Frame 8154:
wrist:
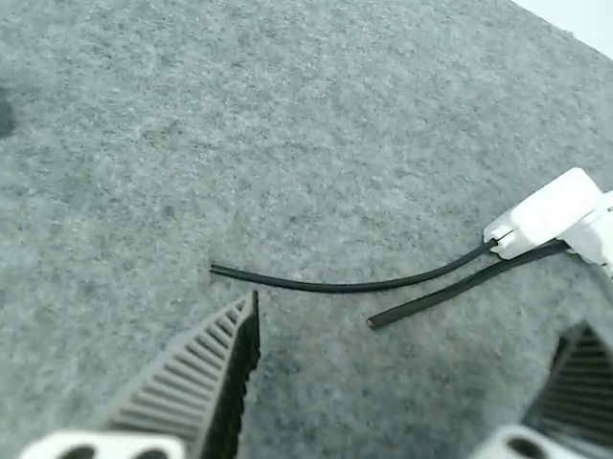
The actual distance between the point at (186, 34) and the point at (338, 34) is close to 4 inches.
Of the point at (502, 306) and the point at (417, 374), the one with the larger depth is the point at (502, 306).
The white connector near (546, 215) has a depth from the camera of 8 inches.
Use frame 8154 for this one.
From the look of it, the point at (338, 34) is 11 inches from the camera.
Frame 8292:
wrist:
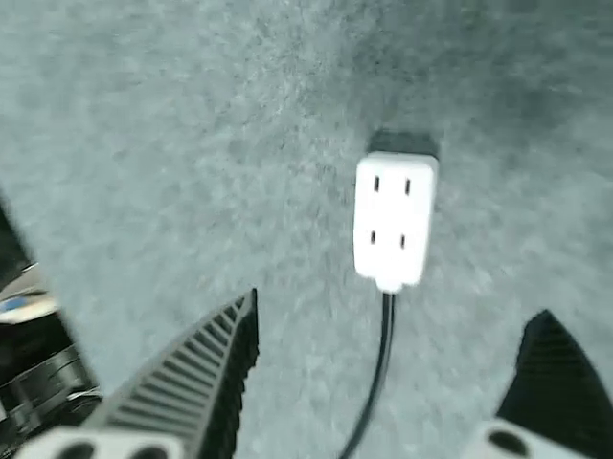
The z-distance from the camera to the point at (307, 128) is 8 inches.
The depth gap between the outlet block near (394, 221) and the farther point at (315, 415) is 3 inches.
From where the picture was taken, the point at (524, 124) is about 7 inches away.
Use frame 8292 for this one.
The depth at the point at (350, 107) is 8 inches.
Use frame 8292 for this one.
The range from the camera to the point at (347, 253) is 8 inches.
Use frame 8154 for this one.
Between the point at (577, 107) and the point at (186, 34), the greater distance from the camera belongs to the point at (577, 107).
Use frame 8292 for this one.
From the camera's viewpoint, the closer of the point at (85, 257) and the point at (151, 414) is the point at (151, 414).
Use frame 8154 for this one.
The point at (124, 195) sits 7 inches from the camera.
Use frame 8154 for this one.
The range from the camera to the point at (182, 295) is 6 inches.
